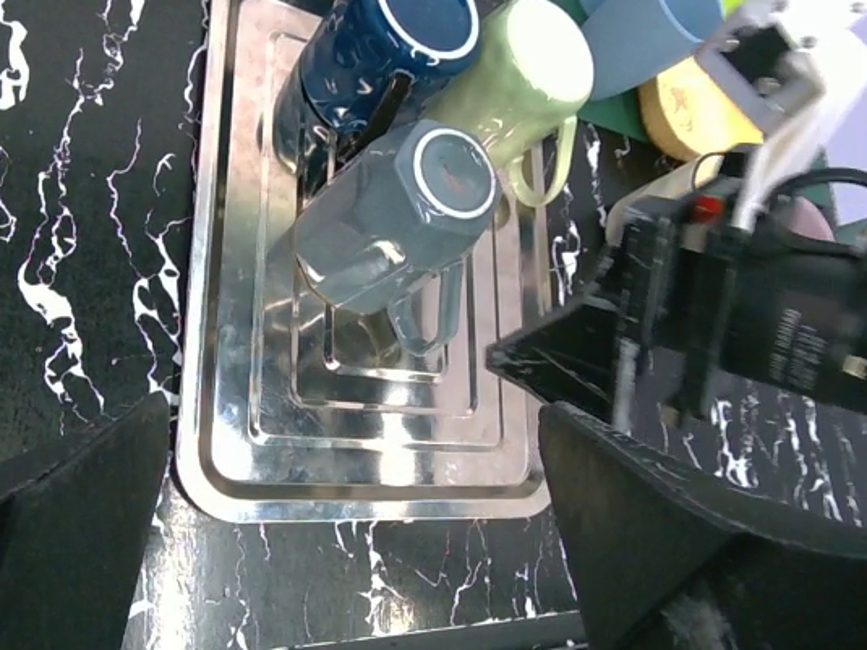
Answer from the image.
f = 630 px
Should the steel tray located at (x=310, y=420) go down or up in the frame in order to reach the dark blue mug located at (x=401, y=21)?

Up.

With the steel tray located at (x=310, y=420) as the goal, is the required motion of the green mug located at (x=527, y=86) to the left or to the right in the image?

Left.

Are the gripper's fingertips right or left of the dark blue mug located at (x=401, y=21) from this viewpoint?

Left.

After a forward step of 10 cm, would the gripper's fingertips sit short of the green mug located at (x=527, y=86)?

Yes.

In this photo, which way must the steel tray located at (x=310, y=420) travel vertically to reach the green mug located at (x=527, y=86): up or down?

Up.

